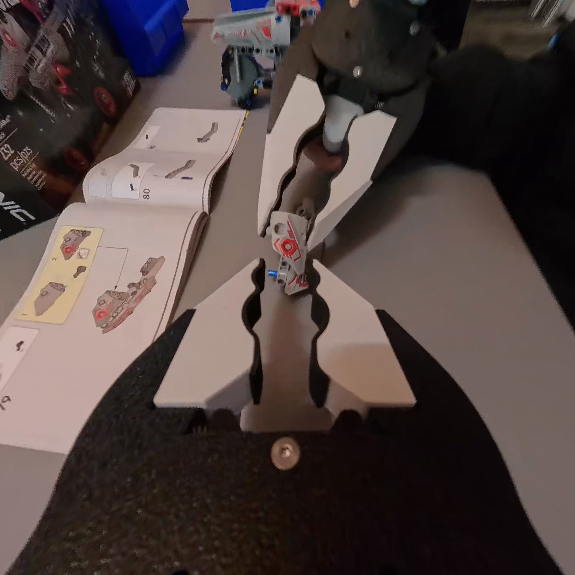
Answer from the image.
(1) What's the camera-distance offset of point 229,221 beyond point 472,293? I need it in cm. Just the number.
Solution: 4.4
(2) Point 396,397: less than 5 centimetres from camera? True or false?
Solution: False
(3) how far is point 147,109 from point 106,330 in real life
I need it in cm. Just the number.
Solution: 32.3
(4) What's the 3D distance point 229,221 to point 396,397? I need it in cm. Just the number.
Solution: 20.8
